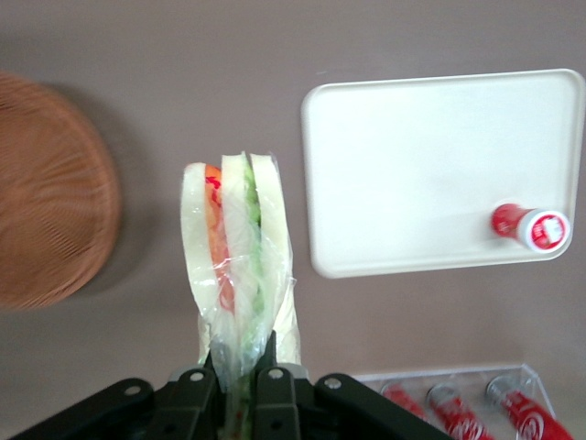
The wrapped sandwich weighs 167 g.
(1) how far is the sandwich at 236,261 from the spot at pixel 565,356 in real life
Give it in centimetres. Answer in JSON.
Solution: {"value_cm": 64}
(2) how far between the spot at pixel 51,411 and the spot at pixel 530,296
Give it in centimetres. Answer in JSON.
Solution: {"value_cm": 76}
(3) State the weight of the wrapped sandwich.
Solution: 167 g
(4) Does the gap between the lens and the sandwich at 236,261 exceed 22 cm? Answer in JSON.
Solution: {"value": false}
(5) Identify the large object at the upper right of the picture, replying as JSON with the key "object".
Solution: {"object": "white tray"}
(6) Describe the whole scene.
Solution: A black gripper holds a plastic-wrapped sandwich above a grey-brown surface. A round woven brown item sits on the left, and a white tray with a small red and white item on it is on the right. Several red cans lie in a clear container at the lower right.
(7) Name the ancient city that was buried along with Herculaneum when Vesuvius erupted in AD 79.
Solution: Pompeii
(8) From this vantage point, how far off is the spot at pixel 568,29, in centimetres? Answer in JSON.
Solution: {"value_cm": 47}
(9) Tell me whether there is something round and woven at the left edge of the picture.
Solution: Yes, there is a round woven brown item at the left edge.
